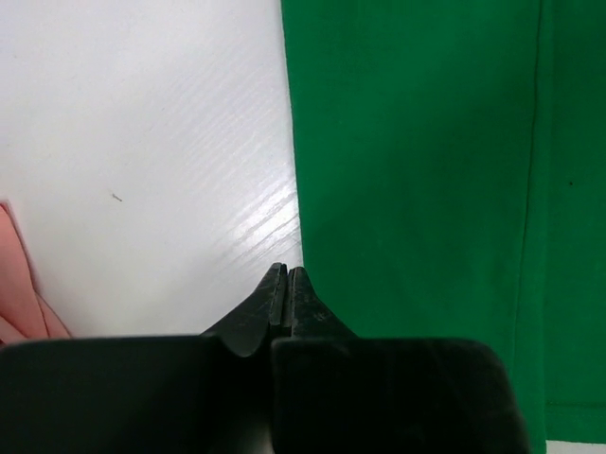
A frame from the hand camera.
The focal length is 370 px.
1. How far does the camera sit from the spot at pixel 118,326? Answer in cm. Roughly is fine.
22 cm, roughly.
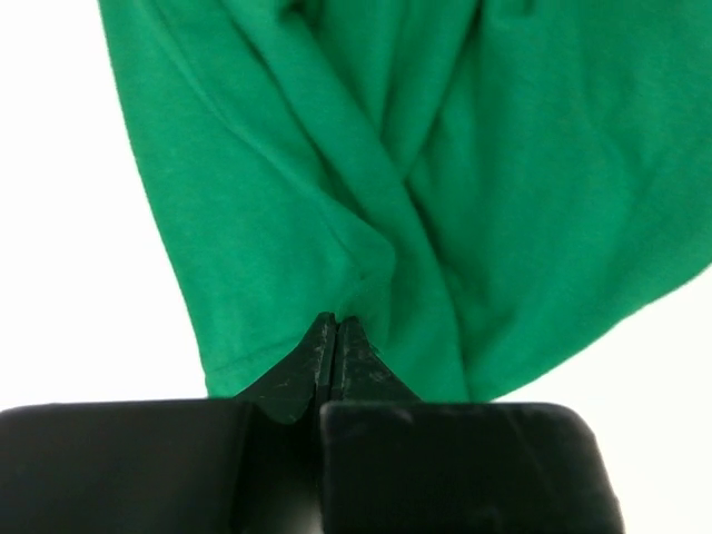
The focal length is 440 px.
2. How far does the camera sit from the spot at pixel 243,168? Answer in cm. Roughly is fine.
16 cm, roughly.
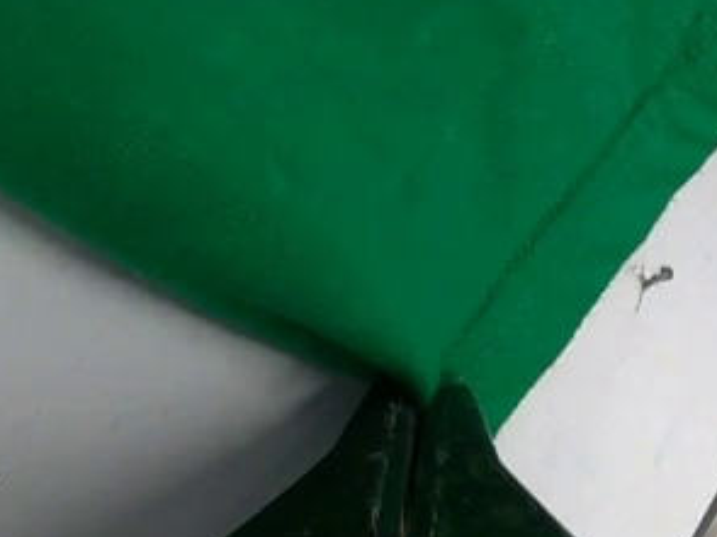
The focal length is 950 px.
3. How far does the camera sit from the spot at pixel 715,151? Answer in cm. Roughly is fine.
19 cm, roughly.
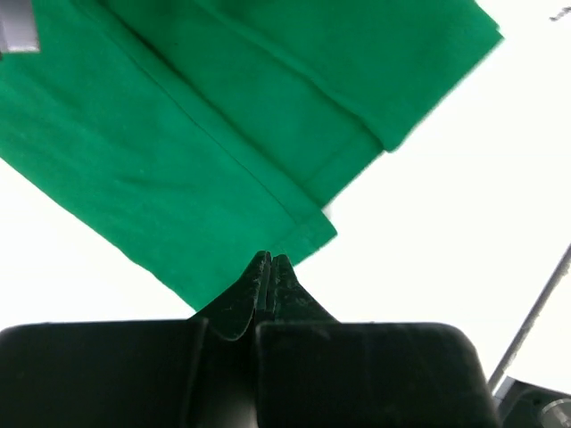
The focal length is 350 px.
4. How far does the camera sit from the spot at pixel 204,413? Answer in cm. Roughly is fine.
4 cm, roughly.
